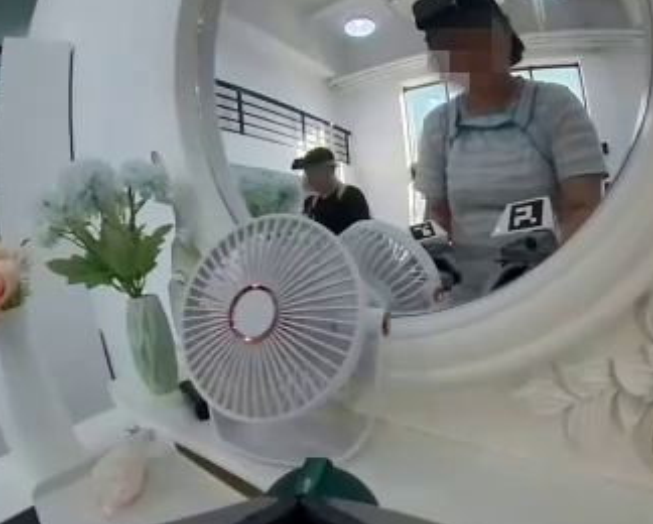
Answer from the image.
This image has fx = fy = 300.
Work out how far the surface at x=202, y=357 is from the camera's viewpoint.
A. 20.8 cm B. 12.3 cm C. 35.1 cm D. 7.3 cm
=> A
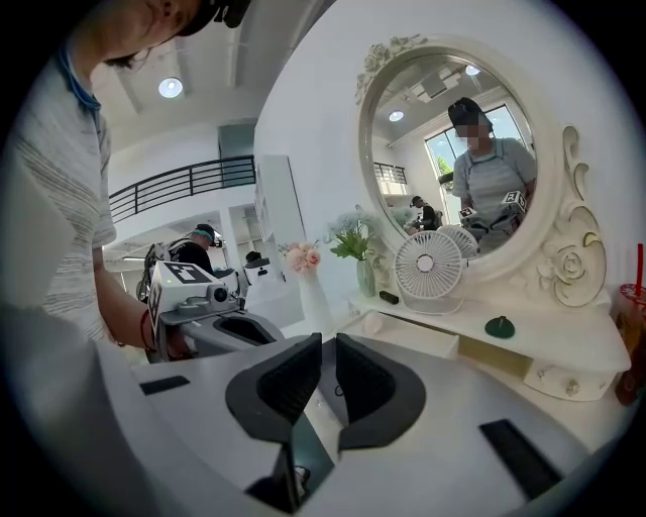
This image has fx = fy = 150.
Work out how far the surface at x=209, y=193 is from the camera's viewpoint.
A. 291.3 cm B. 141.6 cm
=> A
